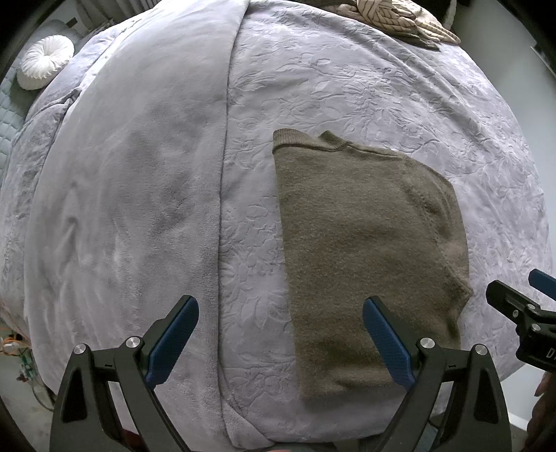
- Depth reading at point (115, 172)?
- 236 mm.
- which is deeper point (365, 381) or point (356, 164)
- Point (356, 164).
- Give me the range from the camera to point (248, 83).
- 270 mm.
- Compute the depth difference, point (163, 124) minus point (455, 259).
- 72 mm.
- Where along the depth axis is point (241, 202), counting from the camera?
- 246 mm.
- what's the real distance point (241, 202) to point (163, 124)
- 174 mm.
